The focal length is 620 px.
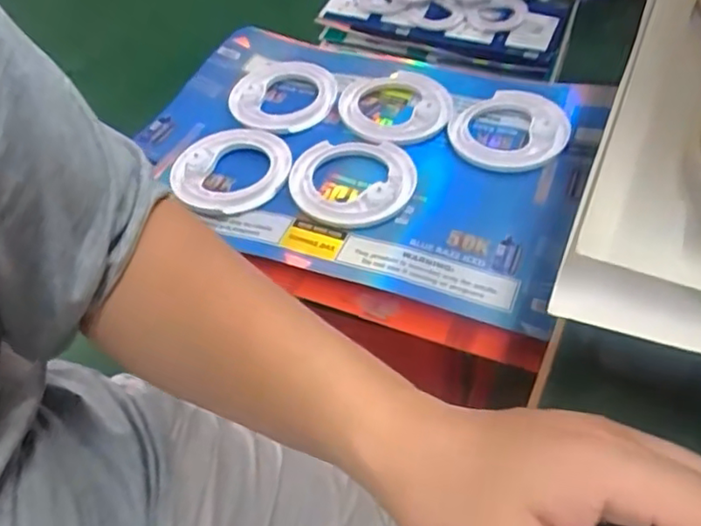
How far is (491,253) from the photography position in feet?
2.00

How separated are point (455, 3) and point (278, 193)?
0.95 m

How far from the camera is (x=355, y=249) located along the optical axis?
2.048 feet

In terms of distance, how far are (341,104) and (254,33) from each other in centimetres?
22.7

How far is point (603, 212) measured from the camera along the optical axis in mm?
253

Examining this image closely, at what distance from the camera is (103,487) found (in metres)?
0.41

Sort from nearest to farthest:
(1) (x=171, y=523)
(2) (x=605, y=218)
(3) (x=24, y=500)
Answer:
(2) (x=605, y=218) < (3) (x=24, y=500) < (1) (x=171, y=523)

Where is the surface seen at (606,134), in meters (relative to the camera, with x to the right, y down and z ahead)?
(0.123, -0.061, 0.295)

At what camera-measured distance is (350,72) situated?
0.82m

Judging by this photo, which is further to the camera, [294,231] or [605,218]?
[294,231]

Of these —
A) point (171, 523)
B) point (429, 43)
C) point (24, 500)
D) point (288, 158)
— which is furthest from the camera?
point (429, 43)

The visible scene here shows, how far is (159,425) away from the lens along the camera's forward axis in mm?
483

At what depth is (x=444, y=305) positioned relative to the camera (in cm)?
56.5

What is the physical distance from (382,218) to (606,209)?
0.39m

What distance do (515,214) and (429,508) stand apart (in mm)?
457

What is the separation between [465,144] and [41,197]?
51.6 cm

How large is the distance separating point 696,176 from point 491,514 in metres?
0.15

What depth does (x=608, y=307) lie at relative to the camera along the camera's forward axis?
0.779ft

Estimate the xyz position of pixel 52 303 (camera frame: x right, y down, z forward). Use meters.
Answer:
(-0.145, 0.020, 0.306)

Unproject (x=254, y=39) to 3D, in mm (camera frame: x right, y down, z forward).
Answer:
(-135, -314, 879)

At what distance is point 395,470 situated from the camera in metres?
0.24

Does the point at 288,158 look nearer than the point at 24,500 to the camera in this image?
No

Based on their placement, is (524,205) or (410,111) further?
(410,111)
